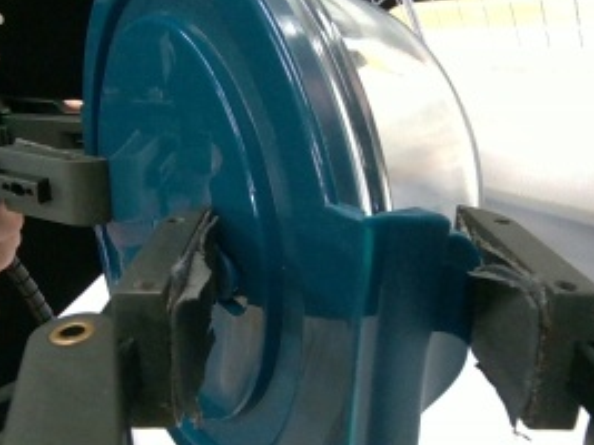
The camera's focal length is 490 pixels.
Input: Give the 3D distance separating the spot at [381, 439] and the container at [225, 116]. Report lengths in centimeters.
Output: 6.1 centimetres.
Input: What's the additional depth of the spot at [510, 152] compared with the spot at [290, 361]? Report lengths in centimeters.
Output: 25.8 centimetres.
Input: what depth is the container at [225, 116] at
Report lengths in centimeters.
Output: 8.9 centimetres.
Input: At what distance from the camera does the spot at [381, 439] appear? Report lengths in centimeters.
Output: 7.6 centimetres.
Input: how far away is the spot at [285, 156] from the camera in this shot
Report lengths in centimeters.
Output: 7.7 centimetres.
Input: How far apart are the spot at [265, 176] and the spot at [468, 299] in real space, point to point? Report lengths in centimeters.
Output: 4.0 centimetres.
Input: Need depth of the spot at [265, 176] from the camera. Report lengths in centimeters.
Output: 8.2 centimetres.
